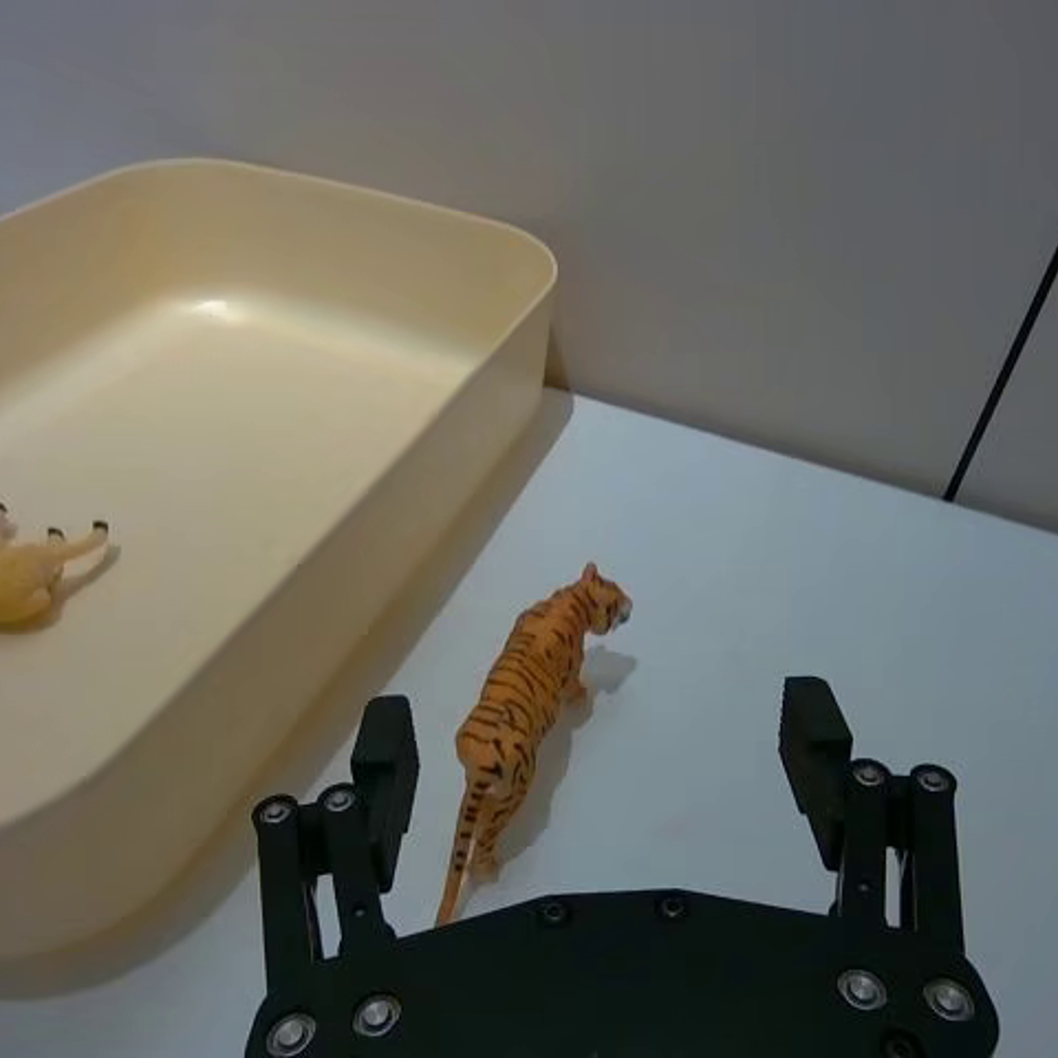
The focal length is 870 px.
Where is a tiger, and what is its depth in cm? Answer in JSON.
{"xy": [525, 686], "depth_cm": 25.9}
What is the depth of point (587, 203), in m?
0.39
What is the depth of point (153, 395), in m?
0.43
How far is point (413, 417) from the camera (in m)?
0.43
